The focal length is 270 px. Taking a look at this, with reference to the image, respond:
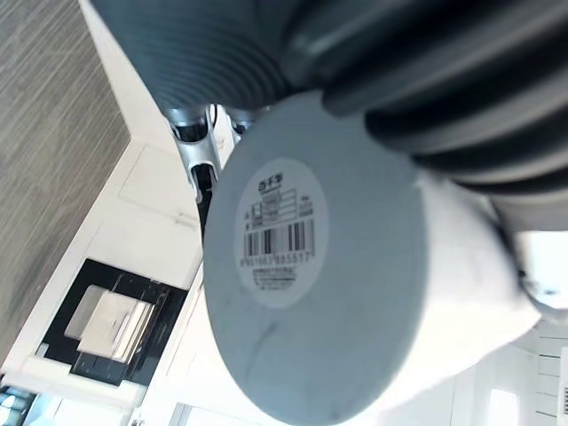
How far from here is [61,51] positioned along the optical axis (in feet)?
3.608

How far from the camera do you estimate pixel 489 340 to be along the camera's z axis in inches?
2.96

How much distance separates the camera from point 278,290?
80 mm

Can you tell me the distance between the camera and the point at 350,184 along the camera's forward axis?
7.0 centimetres

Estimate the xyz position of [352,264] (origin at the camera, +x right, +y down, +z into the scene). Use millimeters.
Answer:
(15, 11, 65)

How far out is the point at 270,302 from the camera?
8.2cm

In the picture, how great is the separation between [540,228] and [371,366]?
5.0 cm

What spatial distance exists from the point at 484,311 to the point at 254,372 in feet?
0.214

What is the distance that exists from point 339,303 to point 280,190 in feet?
0.127

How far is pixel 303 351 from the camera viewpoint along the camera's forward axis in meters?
0.071

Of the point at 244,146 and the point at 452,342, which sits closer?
the point at 452,342

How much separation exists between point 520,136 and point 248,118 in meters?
0.080

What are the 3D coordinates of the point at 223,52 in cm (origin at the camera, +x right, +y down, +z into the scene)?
(-1.9, -4.5, 7.5)

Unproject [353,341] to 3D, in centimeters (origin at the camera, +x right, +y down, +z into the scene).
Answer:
(1.4, 2.9, 6.3)

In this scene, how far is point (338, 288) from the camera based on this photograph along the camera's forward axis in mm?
67

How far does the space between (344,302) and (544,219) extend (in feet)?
0.159

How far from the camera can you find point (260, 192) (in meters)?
0.091

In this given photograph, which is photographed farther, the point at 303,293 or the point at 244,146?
the point at 244,146

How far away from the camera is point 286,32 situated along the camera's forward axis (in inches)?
2.44

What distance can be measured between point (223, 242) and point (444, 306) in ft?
0.245
